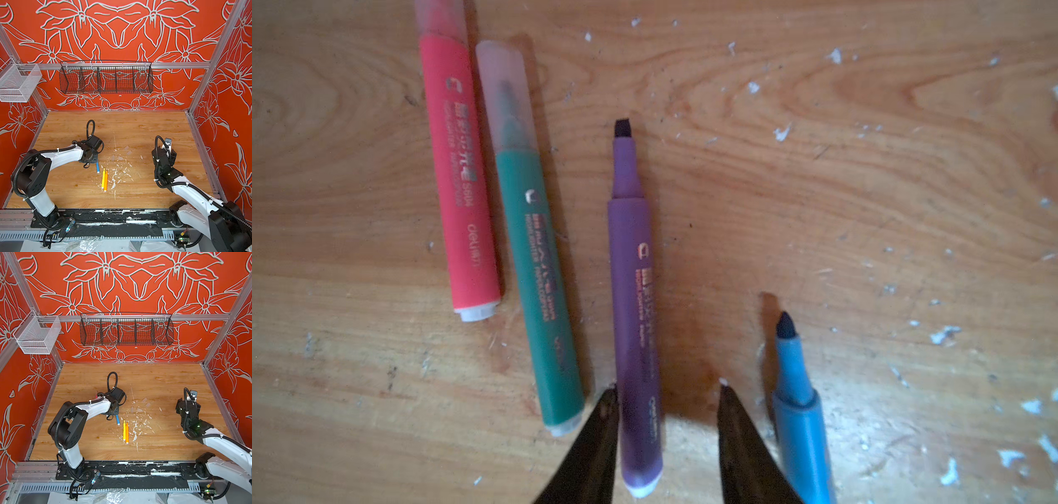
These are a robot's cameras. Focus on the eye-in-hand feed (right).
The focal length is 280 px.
What lateral correction lines the TCP up with the pink-red pen at (461, 182)? In cm, please. Use a full sentence.
Answer: The left/right displacement of the pink-red pen at (461, 182) relative to the tool tip is 7.4 centimeters left.
How much lateral travel brings the tool tip in line with the uncapped blue pen at (795, 393)? In cm, please. Use a full sentence.
Answer: Taken left-right from the claw, the uncapped blue pen at (795, 393) is located 4.4 centimeters right.
How should I move, left or right, to get my gripper in line with the green pen at (539, 284)? Use a full sentence.
Answer: The green pen at (539, 284) lies to the gripper's left.
Q: in the tool frame, how should the end effector translate to align with the uncapped purple pen at (633, 284)? In cm, please. Use a full sentence.
Answer: In its own frame, the gripper should go toward the uncapped purple pen at (633, 284) by 0.8 centimeters left and 3.3 centimeters up.
What distance along the pointing axis separates the jaws from the green pen at (539, 284)? In cm, please. Use a full sentence.
Answer: Ignoring sideways offset, the green pen at (539, 284) is ahead of the fingertips along the tool axis by 2.5 centimeters.
